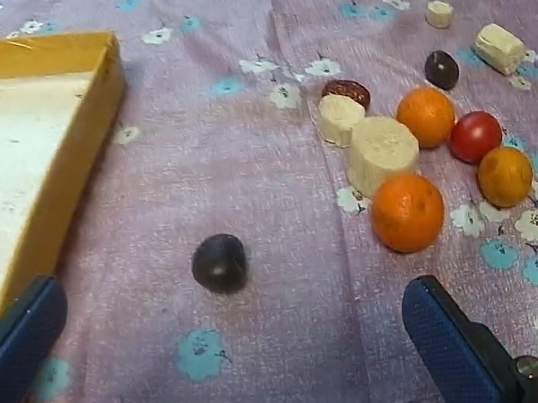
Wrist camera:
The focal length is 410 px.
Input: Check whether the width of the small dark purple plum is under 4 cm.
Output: Yes.
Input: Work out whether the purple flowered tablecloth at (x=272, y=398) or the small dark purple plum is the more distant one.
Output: The small dark purple plum.
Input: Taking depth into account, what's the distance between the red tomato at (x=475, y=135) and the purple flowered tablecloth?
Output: Approx. 16.8 cm.
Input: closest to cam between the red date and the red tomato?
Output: The red tomato.
